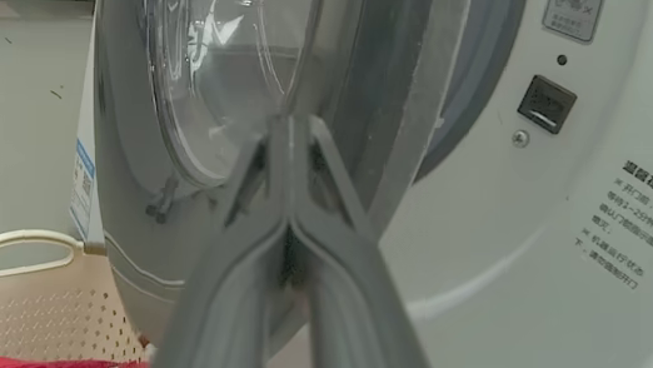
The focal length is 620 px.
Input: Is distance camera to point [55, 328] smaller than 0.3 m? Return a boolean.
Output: false
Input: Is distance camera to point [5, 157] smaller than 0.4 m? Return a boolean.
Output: false
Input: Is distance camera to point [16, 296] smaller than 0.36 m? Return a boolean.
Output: false
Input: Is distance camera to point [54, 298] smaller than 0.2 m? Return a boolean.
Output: false
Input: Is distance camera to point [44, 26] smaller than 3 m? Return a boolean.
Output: true
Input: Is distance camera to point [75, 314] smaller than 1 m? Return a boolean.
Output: true
